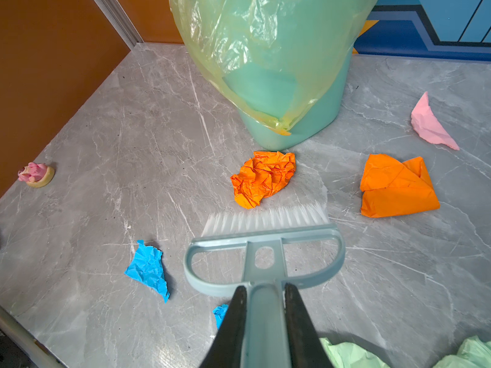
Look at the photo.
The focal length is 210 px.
Swinging the camera left or right would put the folded orange scrap seen at (396, 188) closer to the centre of view. Which is it?
right

Cutting the print down the middle and keeping only the right piece, would you still have most of the folded orange scrap seen at (396, 188)?
yes

